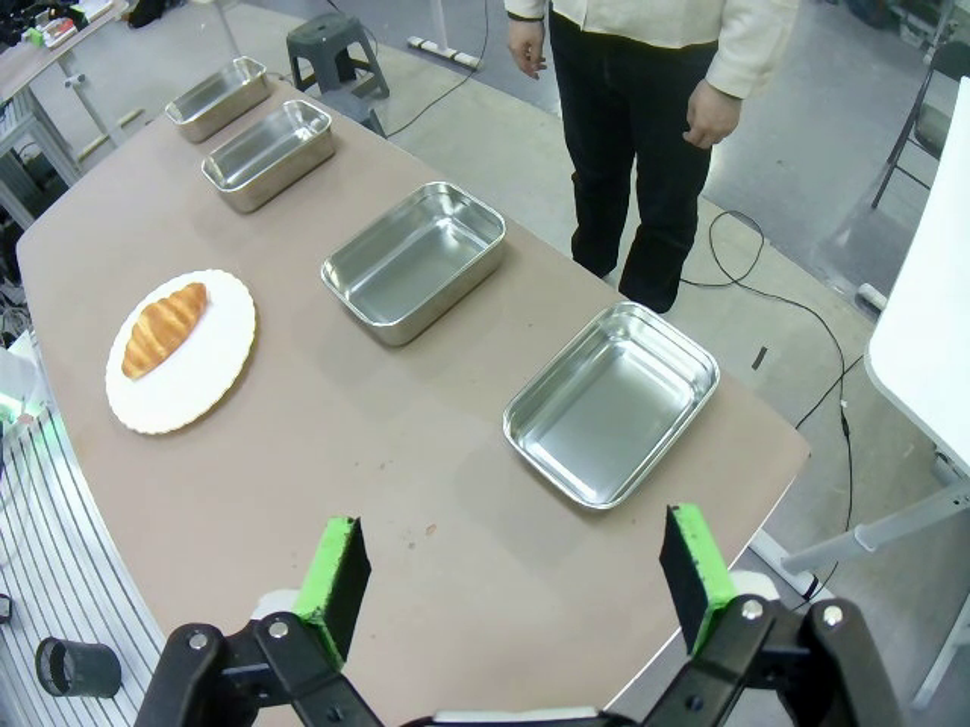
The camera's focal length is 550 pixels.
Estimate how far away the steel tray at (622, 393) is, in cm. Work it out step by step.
Real size ≈ 13.1 cm
Edge pixels: (561, 352), (665, 452)
Size in the image = √((665 − 561)² + (452 − 352)²) = 144 px
Depth = focal length × real size ÷ size in the image = 550 × 13.1 ÷ 144 = 50.0 cm
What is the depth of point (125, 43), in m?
3.170
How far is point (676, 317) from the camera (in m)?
1.606
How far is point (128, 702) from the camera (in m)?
0.530
